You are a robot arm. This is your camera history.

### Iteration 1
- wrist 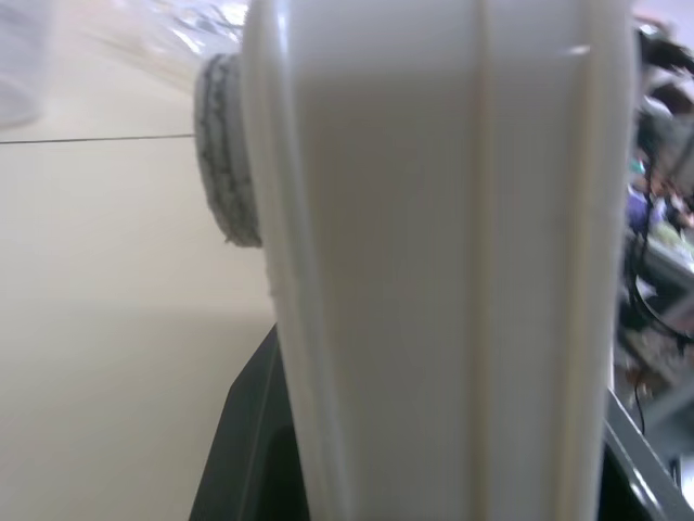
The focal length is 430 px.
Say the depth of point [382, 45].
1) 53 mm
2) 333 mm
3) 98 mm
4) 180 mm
1

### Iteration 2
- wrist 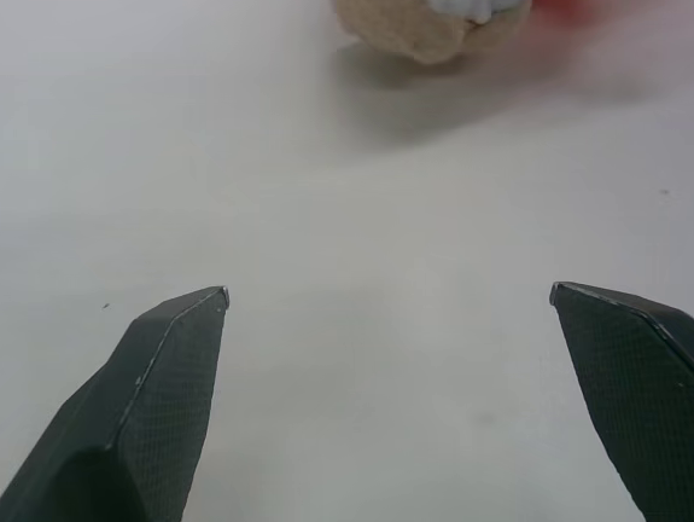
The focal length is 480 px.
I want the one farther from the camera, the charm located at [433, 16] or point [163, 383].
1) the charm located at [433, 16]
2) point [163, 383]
1
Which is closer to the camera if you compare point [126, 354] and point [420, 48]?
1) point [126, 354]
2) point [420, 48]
1
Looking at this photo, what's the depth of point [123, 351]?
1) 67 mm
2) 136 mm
1
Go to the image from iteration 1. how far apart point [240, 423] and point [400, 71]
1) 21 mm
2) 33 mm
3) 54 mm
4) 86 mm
3
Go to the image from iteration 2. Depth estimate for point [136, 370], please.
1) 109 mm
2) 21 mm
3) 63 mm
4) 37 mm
3
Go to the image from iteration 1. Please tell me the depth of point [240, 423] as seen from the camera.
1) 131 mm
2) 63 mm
2
